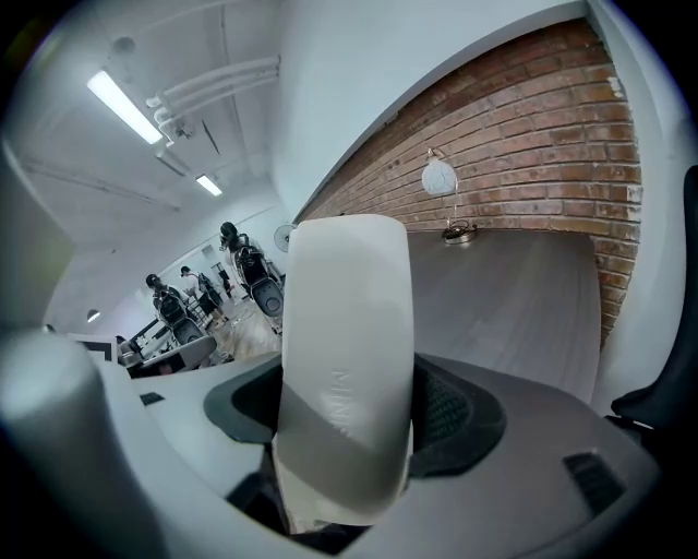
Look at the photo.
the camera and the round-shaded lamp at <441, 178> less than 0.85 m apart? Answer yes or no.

yes

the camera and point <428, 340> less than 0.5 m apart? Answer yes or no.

yes

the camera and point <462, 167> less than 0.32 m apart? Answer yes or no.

no

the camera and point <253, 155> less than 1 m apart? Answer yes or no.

no

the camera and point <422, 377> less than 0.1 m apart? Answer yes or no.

yes

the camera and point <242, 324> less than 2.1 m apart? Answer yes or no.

no

